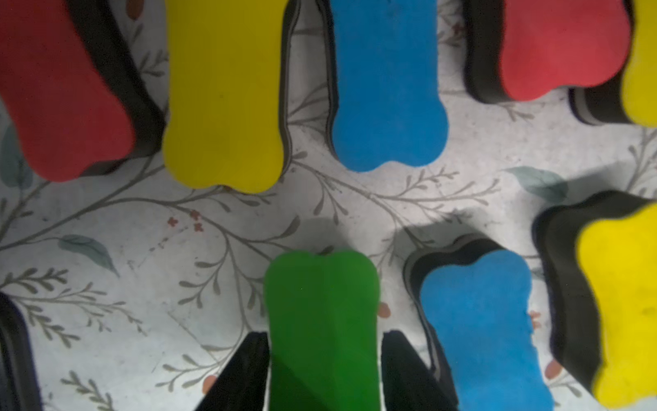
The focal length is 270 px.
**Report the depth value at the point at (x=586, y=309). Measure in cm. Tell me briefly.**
10.3 centimeters.

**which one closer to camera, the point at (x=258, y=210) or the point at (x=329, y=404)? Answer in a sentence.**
It looks like the point at (x=329, y=404) is nearer.

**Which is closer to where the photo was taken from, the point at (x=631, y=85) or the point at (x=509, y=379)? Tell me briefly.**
The point at (x=631, y=85), by the look of it.

